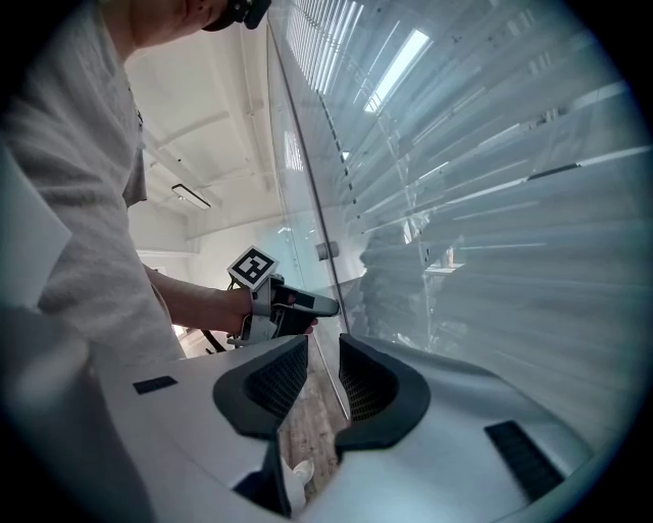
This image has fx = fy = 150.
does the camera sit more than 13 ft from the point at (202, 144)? no
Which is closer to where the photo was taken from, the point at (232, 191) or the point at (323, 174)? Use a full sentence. Between the point at (232, 191) and the point at (323, 174), the lens is nearest to the point at (323, 174).
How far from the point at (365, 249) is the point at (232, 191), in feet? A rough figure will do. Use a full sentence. Measured in 3D, the distance from the point at (232, 191) to the point at (365, 249) is 17 ft.
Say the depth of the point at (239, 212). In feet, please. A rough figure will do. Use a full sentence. Seen from the camera, the point at (239, 212) lies at a depth of 14 ft.
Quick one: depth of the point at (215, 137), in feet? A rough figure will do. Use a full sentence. The z-distance from the camera to the point at (215, 137) is 6 ft.
